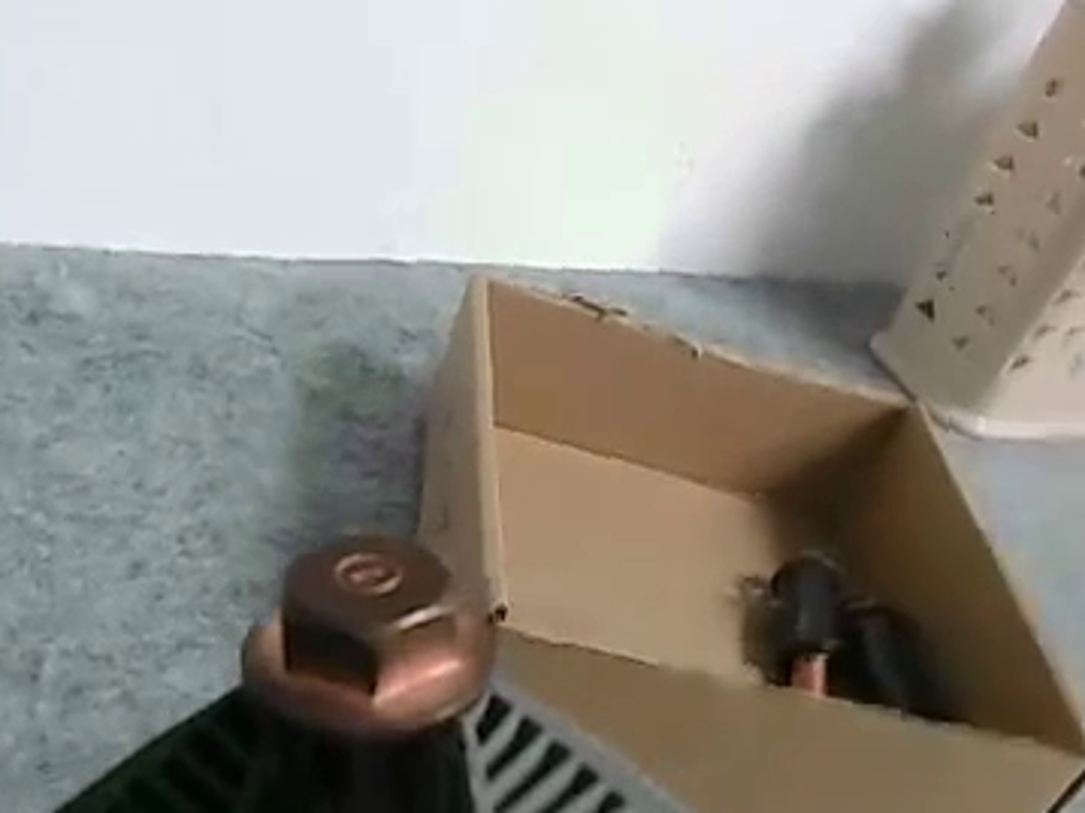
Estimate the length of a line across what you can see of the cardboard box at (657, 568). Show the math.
Actual size ≈ 16.7 cm
Endpoints: (424, 496), (1071, 696)
Size in pixels = √((1071 - 424)² + (696 - 496)²) = 677 px
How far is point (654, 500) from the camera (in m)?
0.43
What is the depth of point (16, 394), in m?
0.38
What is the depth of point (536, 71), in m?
0.48
